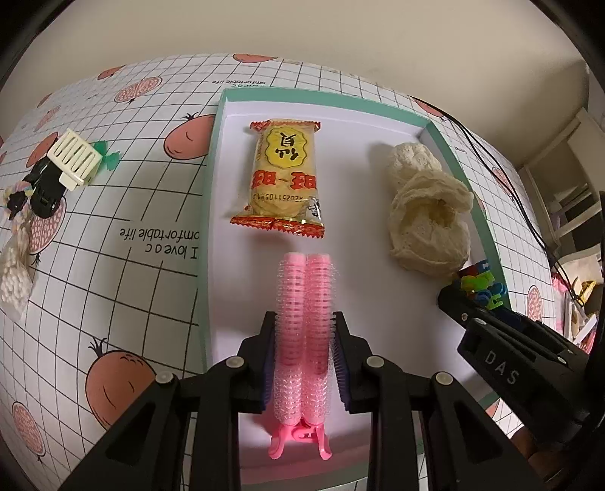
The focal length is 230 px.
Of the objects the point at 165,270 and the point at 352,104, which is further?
the point at 352,104

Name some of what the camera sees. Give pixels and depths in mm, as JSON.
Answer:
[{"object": "tray", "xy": [449, 146], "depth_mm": 189}, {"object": "pink roller clip", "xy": [304, 325], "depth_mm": 94}, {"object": "table", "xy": [151, 272], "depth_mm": 126}]

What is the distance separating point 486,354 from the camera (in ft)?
0.226

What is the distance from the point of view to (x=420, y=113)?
0.263 meters

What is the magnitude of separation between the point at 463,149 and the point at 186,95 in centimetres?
38.1

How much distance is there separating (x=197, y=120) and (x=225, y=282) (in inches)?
6.43

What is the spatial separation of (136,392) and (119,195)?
0.145m

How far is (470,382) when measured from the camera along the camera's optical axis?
0.136 meters

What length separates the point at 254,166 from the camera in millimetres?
138

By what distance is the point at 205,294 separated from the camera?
0.105 meters

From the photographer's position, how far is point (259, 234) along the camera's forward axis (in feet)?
0.475

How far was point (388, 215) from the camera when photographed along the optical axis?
0.170 metres

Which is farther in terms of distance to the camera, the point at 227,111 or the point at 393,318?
the point at 227,111

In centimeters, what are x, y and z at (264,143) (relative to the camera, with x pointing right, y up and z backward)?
(-2.5, 7.9, -14.2)

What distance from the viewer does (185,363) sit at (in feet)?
0.369

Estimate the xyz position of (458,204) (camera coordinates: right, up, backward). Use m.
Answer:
(0.114, 0.040, -0.137)

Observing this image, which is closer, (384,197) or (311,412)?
(311,412)

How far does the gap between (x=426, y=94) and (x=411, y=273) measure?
1.266 feet
